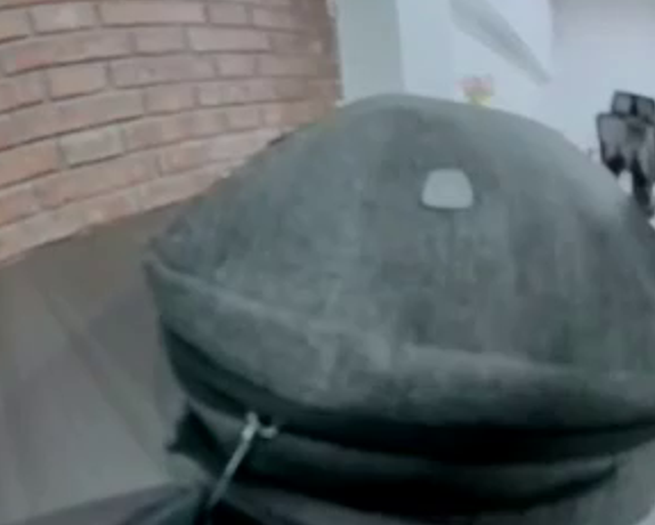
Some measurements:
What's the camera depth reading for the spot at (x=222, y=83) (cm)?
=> ~69.0 cm.
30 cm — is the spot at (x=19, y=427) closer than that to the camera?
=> Yes.
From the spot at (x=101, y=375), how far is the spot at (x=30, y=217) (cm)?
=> ~43.8 cm.
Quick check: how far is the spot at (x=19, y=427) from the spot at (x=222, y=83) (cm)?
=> ~74.6 cm.
